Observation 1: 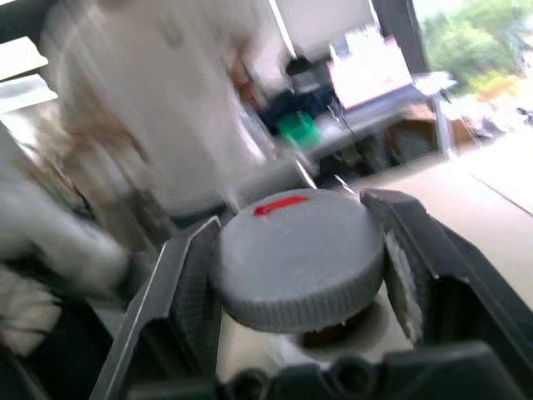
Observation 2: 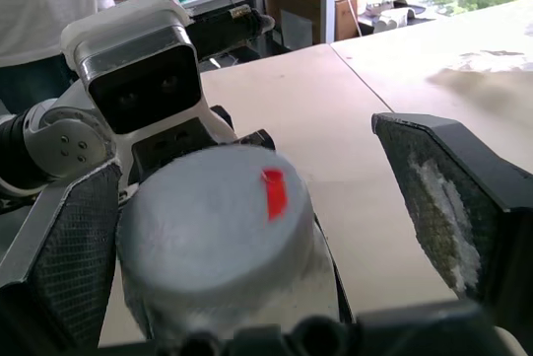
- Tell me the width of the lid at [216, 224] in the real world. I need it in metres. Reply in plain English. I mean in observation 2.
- Maybe 0.046m.
